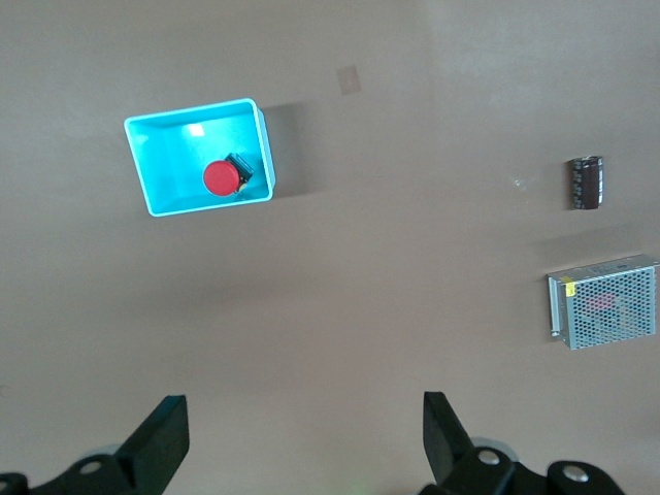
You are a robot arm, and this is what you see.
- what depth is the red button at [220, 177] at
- ~42.9 centimetres
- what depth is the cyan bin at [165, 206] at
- ~46.8 centimetres
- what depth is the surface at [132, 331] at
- ~57.2 centimetres
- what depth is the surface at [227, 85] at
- ~47.3 centimetres
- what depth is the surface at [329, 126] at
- ~48.5 centimetres
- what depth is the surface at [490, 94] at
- ~47.0 centimetres
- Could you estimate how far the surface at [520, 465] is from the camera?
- ~10.7 centimetres
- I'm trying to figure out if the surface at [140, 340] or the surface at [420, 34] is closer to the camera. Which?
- The surface at [420, 34]
